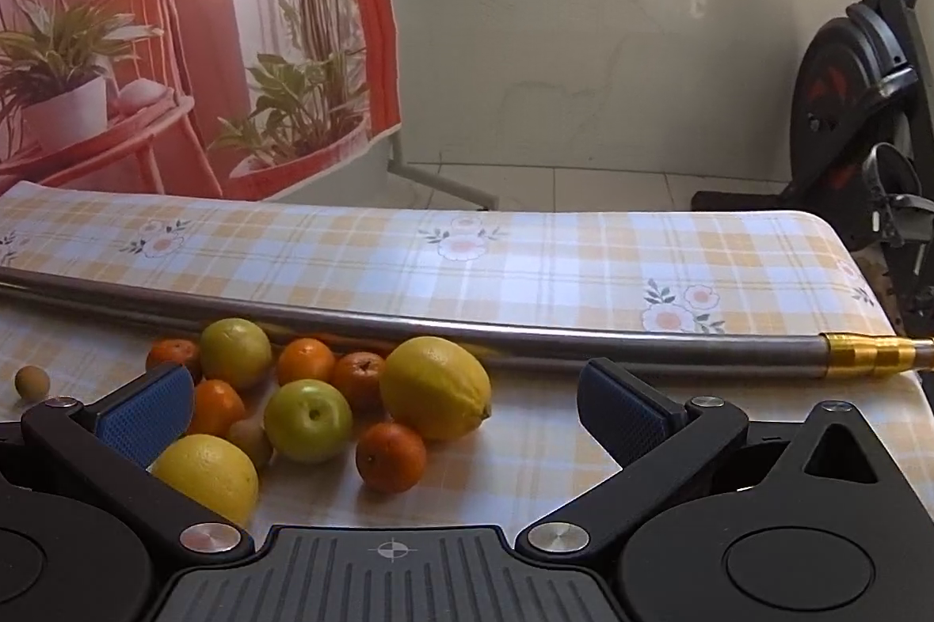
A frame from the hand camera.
[request] If a robot mixed up left and right and fetched what it thought was the right one of the green apple @ 309,414 and the long metal pole @ 806,357 in this image, which would it bring, the green apple @ 309,414 or the long metal pole @ 806,357?
[A] the long metal pole [B] the green apple
[reply] [B] the green apple
[request] If we want the lemon @ 436,389 and the long metal pole @ 806,357 less likely to touch, which way should the long metal pole @ 806,357 be nudged sideways in the picture, right or left?
[A] left [B] right
[reply] [B] right
